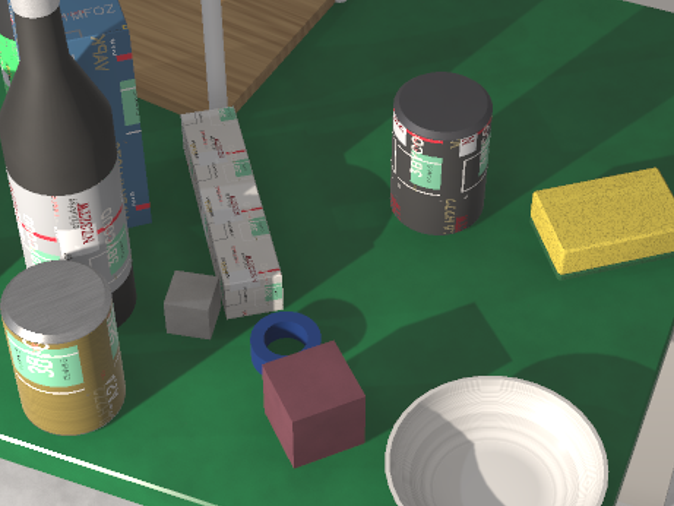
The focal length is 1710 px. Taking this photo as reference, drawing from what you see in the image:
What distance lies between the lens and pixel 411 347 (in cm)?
125.2

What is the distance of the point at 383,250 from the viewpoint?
4.320 ft

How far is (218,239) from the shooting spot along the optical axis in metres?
1.271

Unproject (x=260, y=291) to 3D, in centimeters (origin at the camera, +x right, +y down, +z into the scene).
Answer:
(-5.6, 2.9, 125.5)

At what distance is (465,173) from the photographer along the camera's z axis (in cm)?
127.8

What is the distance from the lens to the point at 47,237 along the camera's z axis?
1.179m

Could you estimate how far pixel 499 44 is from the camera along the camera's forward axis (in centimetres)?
148.0

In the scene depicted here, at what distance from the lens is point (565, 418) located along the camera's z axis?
117.5 centimetres

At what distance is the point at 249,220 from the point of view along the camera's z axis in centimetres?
128.4

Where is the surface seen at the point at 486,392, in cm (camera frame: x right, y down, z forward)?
(10.4, 9.8, 119.1)

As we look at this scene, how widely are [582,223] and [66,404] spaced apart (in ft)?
1.350

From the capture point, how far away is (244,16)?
1.483m

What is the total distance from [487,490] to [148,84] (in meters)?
0.478

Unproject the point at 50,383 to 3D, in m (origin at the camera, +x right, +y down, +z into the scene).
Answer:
(-0.193, 0.088, 1.150)
